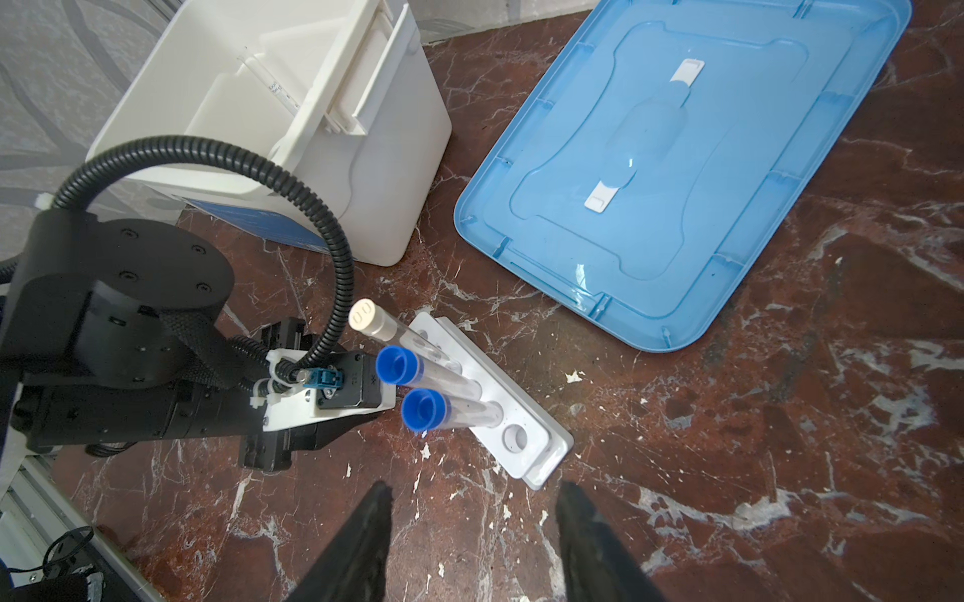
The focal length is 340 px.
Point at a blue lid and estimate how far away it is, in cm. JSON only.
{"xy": [634, 189], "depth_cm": 30.0}
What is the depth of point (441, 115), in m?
0.376
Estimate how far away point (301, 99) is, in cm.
47.8
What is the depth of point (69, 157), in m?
0.535
